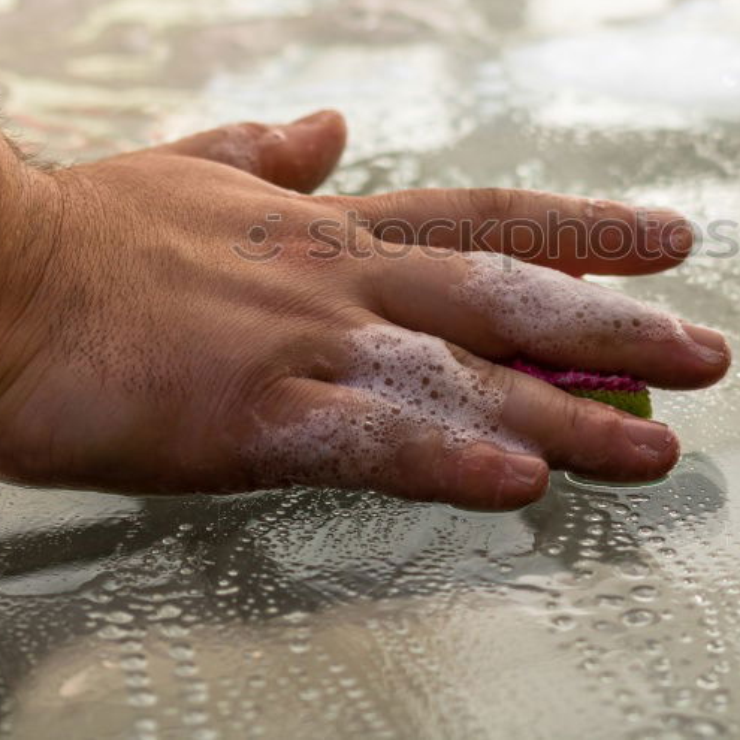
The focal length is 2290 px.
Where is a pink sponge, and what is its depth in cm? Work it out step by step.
Pixel: (595, 386)
Opposite edges: (509, 364), (651, 402)
Size in pixels = sqrt((651 - 509)^2 + (402 - 364)^2) = 147 px
Actual size ≈ 3.6 cm
Distance = focal length * actual size / size in pixels = 2290 * 3.6 / 147 = 56.1 cm
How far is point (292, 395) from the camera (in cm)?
54.0
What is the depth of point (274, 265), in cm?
56.5
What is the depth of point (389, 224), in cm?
59.2
